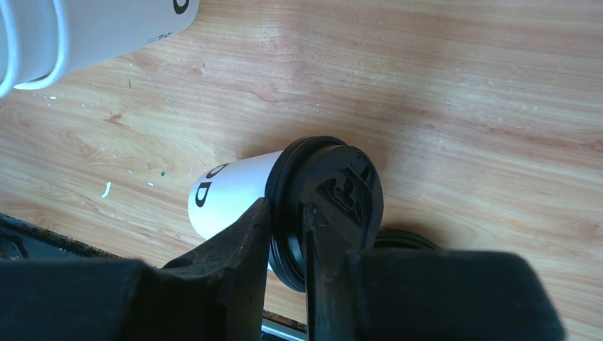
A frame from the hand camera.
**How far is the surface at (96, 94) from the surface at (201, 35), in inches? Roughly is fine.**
5

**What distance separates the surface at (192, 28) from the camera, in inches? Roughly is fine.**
9

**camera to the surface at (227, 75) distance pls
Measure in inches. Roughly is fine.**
9

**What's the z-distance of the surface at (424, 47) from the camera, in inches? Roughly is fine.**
7

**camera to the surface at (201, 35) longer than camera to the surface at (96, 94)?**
no

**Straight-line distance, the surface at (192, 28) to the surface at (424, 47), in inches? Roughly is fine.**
6

